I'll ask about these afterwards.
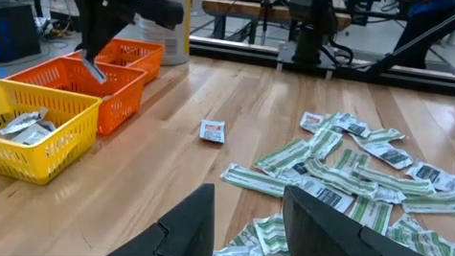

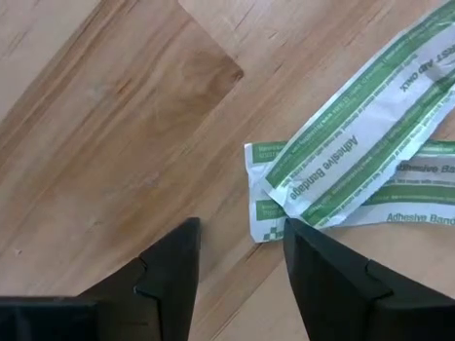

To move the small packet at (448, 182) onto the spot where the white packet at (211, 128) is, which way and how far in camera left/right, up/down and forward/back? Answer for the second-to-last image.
left by 28.6 centimeters / up by 6.9 centimeters / forward by 7.4 centimeters
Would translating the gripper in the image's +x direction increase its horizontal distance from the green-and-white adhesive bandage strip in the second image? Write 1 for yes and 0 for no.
0
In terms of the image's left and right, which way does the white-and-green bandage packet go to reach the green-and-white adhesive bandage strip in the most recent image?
left
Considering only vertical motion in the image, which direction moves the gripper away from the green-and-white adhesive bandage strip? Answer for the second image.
down
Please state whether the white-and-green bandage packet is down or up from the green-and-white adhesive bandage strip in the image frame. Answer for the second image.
down
